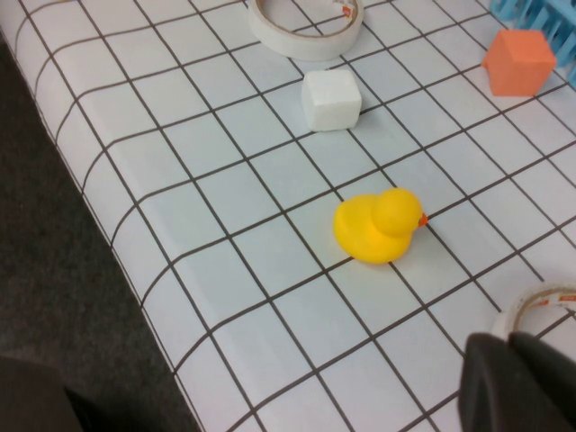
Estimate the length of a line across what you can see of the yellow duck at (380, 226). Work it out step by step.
Actual size ≈ 4.4 cm
Opposite edges: (373, 194), (388, 262)
Size in pixels = √((388 − 373)² + (262 − 194)²) = 70 px
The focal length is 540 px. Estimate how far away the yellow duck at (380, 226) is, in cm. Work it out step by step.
Distance = focal length × actual size / size in pixels = 540 × 4.4 / 70 = 33.9 cm
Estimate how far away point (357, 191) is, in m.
0.377
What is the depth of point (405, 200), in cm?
32.0
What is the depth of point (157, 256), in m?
0.335
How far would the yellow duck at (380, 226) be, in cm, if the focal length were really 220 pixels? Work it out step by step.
Distance = focal length × actual size / size in pixels = 220 × 4.4 / 70 = 13.8 cm
